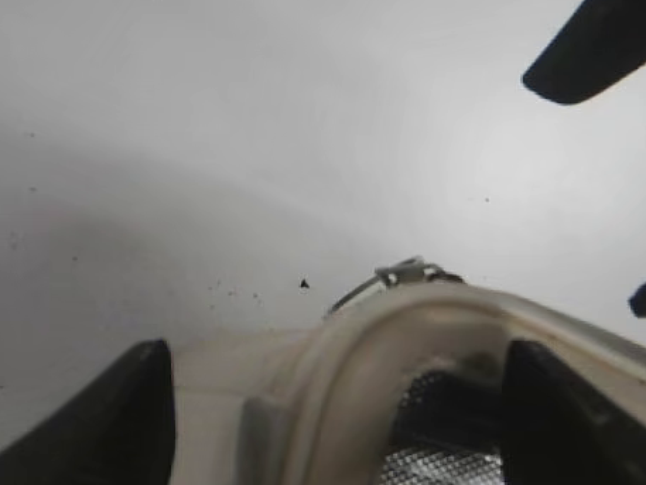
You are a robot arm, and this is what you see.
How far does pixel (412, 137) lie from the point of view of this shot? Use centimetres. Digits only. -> 29
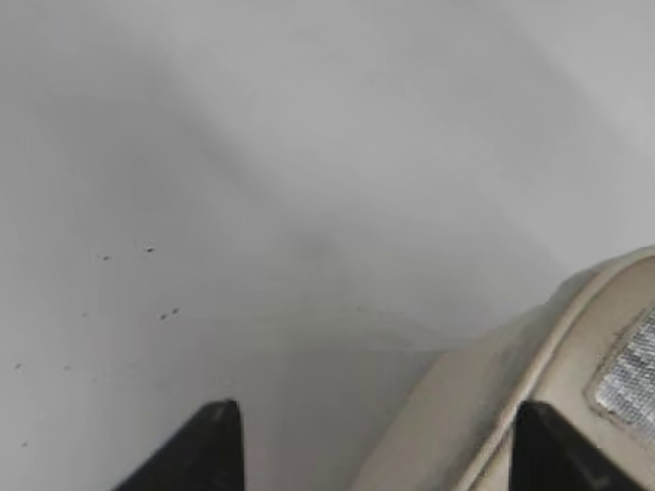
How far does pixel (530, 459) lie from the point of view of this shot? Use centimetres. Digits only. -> 11
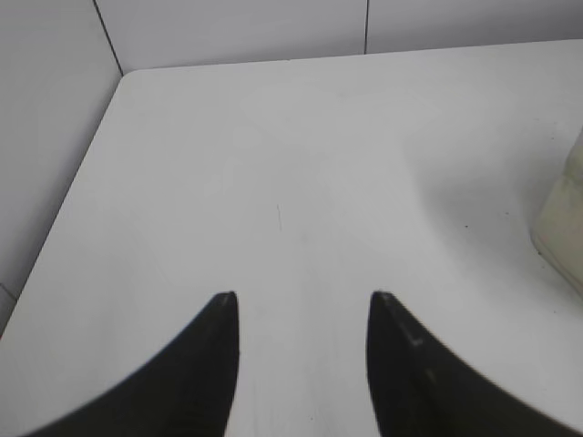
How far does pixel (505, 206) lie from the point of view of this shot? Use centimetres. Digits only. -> 46
